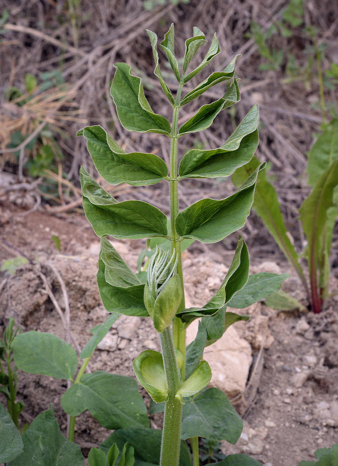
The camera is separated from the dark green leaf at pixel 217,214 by 262 millimeters.
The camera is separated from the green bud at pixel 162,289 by 242 millimeters.
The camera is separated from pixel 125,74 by 270 millimeters.
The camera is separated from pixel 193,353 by 287 millimeters.
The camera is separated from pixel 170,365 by 256 millimeters.
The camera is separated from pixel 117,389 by 311 millimeters.
